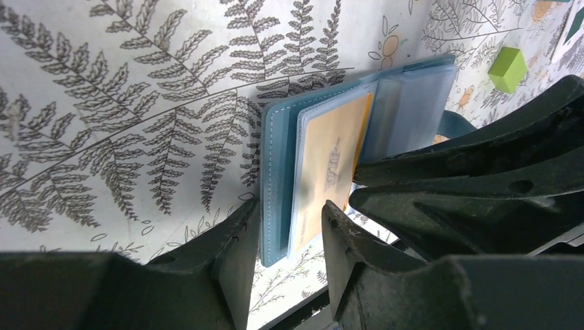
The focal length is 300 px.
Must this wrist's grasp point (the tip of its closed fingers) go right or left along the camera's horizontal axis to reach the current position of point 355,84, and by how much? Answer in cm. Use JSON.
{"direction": "right", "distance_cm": 3.3}

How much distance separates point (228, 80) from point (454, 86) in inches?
7.59

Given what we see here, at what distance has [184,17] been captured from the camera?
0.091 meters

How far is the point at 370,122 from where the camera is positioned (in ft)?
0.557

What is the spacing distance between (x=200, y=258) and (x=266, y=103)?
7.3 centimetres

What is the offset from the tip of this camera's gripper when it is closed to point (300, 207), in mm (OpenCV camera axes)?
(6, 2, 6)

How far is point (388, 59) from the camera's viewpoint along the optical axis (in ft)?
0.531

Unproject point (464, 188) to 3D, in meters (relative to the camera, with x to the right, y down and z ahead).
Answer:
(0.081, 0.010, 0.138)

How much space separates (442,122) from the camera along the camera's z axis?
220 mm

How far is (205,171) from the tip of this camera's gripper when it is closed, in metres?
0.046

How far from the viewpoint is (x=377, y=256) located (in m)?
0.077

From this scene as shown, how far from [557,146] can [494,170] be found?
0.094 ft

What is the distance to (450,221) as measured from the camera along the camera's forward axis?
0.149m

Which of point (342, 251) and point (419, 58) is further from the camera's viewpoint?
point (419, 58)

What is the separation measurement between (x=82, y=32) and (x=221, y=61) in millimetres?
41

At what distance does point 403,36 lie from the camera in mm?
161

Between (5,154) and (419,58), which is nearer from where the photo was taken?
(5,154)

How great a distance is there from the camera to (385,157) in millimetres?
181

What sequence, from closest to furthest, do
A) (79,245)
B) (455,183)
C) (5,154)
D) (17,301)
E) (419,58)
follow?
(17,301)
(5,154)
(79,245)
(455,183)
(419,58)

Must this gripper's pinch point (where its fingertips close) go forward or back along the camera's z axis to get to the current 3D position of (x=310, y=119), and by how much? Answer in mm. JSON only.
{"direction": "back", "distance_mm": 21}

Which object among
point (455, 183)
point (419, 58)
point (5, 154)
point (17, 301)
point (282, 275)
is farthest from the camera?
point (282, 275)

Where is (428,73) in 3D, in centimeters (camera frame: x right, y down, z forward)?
(7.8, -5.4, 17.0)

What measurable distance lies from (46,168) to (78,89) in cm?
2.6

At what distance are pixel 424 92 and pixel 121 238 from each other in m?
0.172

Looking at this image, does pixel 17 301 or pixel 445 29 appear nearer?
pixel 17 301

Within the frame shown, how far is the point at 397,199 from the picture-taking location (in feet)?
0.504

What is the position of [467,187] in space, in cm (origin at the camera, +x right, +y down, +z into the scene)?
(8.2, 0.9, 13.8)
